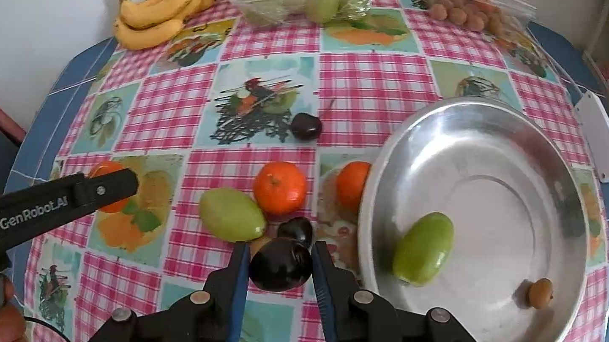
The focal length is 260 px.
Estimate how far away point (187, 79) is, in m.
0.301
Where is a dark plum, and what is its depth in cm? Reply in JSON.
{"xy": [280, 264], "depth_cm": 11.0}
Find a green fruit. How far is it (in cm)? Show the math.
Pixel: (231, 213)
Edges: (199, 217), (262, 212)
Size in the image = √((262 - 199)² + (217 - 212)²) = 63 px
Physical size ≈ 4.7 cm
Distance = focal length × physical size / size in the image = 260 × 4.7 / 63 = 19.4 cm
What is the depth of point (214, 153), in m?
0.245
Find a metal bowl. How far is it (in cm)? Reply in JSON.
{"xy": [469, 112], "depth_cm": 17.3}
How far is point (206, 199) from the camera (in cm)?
18.8
